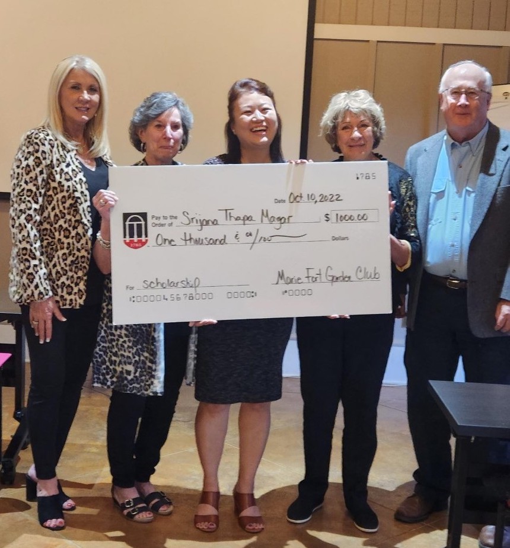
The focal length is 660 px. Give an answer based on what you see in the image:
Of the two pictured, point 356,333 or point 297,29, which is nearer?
point 356,333

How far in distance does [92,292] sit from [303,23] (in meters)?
2.78

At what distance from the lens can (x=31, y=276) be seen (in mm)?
2115

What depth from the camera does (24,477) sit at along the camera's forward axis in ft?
9.00

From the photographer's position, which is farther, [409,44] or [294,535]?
[409,44]

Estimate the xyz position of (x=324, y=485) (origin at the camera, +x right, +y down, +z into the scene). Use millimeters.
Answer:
(257, 787, 2469)

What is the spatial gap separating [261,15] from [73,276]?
2.74m

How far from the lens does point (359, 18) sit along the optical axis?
439cm

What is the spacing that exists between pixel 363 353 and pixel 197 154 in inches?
98.5

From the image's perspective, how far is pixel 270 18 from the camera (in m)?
4.25

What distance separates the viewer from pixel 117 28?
167 inches

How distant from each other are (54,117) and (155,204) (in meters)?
0.47

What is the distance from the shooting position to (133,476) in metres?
2.46

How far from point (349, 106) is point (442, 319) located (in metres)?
0.83

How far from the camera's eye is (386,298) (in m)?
2.19

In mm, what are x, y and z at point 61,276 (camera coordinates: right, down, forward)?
(-629, 8, 2164)

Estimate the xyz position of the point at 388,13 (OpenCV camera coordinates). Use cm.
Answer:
(88, -172, 439)

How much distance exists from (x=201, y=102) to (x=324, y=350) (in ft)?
8.33

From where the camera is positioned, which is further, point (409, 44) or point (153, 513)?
point (409, 44)

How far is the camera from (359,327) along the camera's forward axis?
7.52 ft

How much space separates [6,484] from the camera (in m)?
2.67
